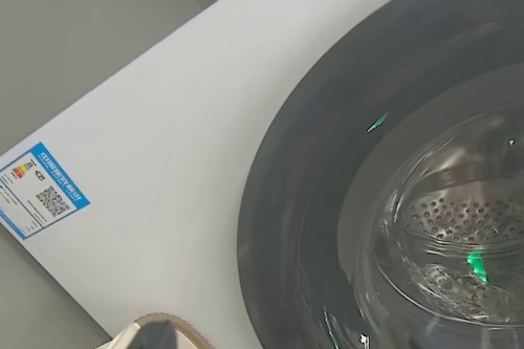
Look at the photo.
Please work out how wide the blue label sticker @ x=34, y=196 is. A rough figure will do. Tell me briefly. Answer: Probably around 64 mm.
